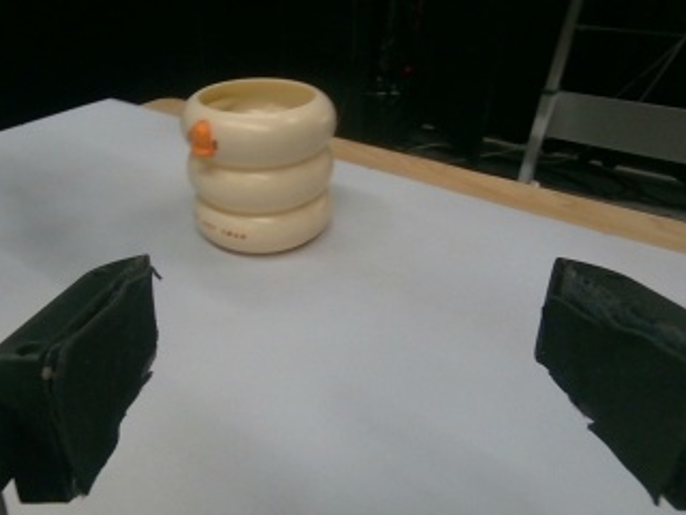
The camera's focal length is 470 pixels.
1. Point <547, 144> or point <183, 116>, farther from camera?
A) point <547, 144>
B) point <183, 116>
A) point <547, 144>
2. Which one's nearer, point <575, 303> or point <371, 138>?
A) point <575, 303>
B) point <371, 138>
A) point <575, 303>
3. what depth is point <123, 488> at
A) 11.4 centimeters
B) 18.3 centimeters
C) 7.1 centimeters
B) 18.3 centimeters
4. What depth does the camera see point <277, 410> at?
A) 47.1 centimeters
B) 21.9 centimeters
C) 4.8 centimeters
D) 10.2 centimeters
B) 21.9 centimeters
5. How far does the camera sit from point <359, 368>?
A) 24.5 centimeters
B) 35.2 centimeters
A) 24.5 centimeters
